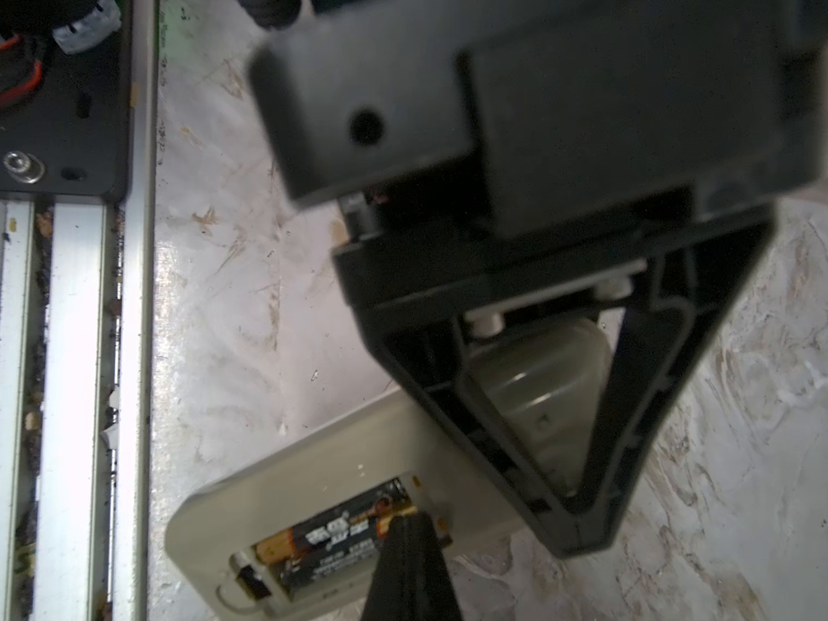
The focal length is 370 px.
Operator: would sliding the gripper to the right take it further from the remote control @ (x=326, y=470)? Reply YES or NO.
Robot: YES
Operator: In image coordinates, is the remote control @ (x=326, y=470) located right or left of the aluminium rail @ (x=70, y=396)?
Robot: right
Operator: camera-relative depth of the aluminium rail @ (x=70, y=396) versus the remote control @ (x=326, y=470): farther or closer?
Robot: farther
